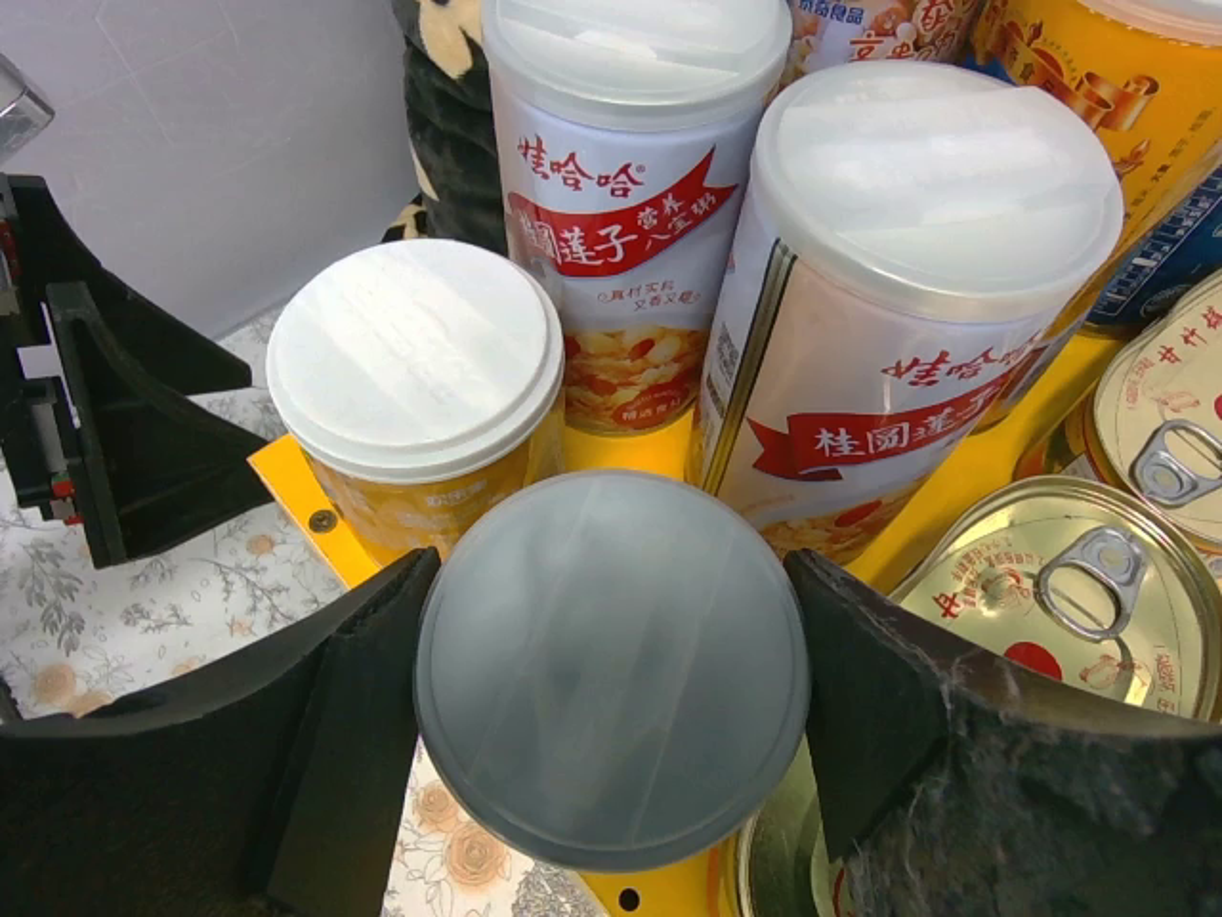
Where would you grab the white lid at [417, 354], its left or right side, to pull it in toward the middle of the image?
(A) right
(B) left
A
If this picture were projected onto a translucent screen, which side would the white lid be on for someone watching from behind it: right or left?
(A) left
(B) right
B
